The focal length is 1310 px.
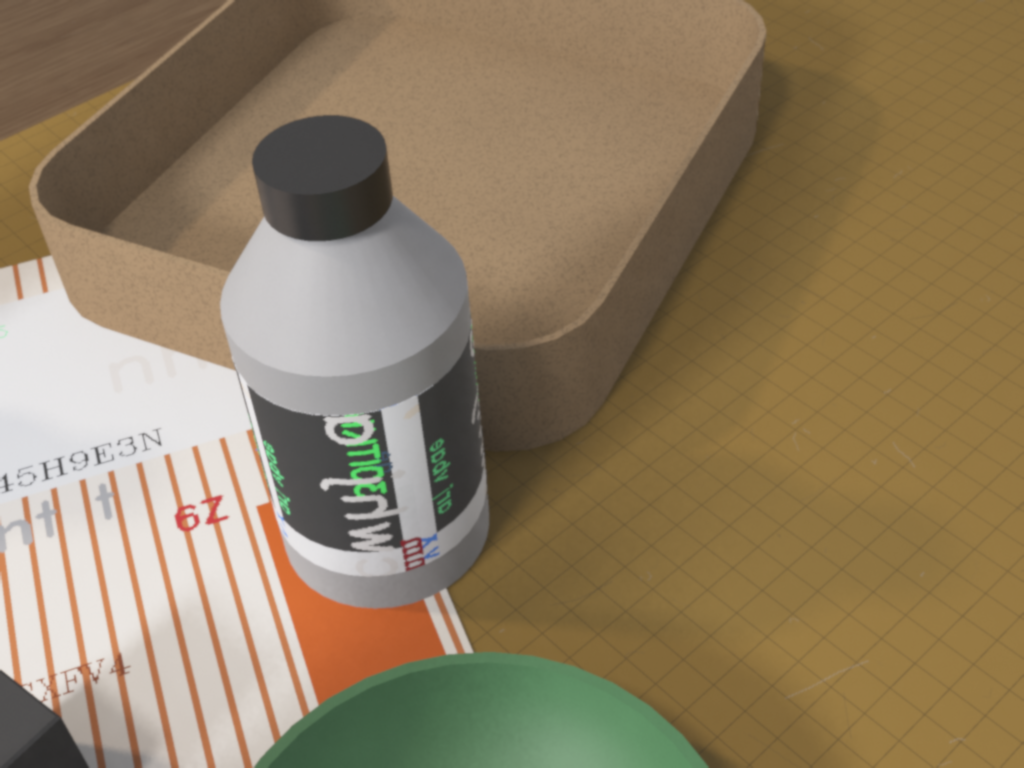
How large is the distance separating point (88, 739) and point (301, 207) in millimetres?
155

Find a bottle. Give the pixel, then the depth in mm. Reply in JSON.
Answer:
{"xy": [357, 371], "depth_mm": 299}

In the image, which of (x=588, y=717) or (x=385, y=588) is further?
(x=385, y=588)

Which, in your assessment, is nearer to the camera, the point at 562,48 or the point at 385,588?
the point at 385,588

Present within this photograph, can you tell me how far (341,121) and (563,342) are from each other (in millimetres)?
106

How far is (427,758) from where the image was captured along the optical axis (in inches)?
12.60

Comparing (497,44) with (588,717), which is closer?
(588,717)

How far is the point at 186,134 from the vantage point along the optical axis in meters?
0.514

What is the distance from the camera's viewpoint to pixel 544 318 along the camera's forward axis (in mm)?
440

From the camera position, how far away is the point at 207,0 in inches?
95.08

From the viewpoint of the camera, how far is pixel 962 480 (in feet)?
1.273

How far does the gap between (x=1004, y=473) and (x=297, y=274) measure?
0.222 meters

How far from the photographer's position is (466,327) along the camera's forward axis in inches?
12.63

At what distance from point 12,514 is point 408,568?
129mm

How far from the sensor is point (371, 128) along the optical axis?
0.297 meters

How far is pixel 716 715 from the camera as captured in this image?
337 mm

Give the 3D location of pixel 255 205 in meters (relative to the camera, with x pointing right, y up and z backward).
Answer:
(-0.096, 0.067, -0.491)

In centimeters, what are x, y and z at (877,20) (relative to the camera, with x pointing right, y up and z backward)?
(15.9, 15.8, -57.0)
